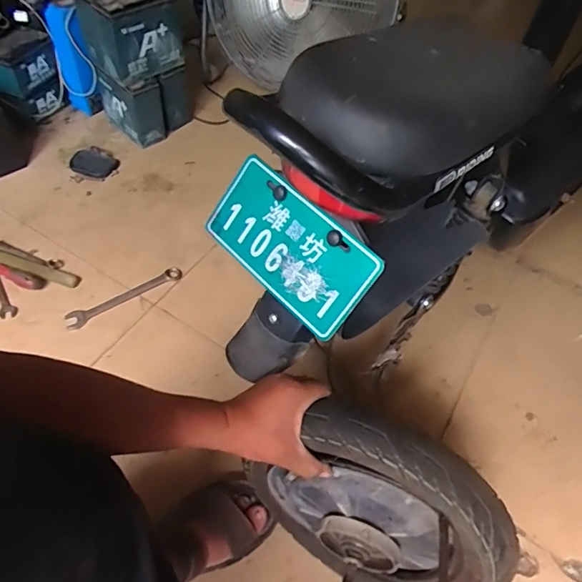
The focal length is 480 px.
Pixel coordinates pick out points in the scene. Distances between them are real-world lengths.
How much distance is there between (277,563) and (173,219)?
2.441 ft

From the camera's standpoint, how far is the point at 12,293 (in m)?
0.960

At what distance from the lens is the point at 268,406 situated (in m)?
0.518

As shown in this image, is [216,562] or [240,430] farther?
[216,562]

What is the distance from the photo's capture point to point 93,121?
1315mm

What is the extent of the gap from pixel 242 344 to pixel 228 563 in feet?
1.171

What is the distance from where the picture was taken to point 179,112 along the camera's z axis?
129.8 centimetres

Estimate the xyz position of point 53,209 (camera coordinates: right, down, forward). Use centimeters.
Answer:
(-55.5, -19.1, 112.7)

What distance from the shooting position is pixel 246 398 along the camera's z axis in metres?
0.534

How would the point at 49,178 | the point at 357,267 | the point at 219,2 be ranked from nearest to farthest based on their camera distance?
the point at 357,267 < the point at 49,178 < the point at 219,2

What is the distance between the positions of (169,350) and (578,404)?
0.798 metres

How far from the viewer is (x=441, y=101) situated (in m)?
0.385

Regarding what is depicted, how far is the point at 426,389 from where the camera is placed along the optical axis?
3.069 ft

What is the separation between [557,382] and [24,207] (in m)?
1.227

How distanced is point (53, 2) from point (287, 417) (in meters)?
1.177

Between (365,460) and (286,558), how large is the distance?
34.9cm

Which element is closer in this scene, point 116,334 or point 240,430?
point 240,430

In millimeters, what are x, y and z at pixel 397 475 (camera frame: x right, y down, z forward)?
(105, 181, 473)

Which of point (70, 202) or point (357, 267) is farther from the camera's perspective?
point (70, 202)

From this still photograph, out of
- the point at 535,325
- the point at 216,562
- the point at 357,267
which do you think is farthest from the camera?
the point at 535,325

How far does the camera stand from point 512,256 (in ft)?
3.813

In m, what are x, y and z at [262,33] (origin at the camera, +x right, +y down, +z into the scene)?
(-0.076, -0.676, 1.270)

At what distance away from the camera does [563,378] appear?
0.973m
